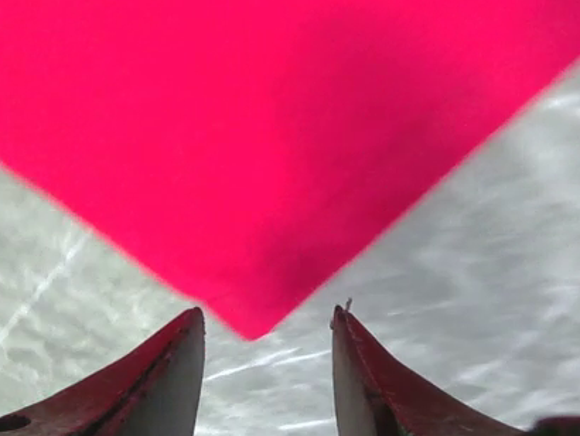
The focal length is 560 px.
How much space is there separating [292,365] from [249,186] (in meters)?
0.087

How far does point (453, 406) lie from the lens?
83mm

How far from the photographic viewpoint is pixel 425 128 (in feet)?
0.571

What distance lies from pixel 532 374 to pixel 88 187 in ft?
0.660

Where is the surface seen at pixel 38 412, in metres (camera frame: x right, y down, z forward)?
(-0.037, 0.029, 0.079)

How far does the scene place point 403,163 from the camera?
18.0 centimetres

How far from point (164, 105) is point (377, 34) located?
0.208 ft

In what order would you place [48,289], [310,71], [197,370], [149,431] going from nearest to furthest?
[149,431]
[197,370]
[310,71]
[48,289]

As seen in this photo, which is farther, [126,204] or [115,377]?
[126,204]

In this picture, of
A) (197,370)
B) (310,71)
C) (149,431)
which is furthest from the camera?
(310,71)

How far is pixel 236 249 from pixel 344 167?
4.7cm

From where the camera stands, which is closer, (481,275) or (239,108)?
(239,108)

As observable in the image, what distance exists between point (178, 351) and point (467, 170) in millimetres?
116

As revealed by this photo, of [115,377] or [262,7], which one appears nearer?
[115,377]

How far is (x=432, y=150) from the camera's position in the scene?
17.9 cm

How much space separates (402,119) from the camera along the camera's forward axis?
0.172 metres

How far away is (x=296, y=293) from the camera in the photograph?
206mm

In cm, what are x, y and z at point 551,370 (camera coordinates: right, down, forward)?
(11.6, 6.8, 24.4)

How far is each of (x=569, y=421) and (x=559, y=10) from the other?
154mm

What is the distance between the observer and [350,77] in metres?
0.163

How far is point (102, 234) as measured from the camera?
0.185 metres

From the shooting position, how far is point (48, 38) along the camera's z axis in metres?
0.151

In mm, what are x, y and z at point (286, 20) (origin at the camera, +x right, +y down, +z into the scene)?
(-1, -53, 153)
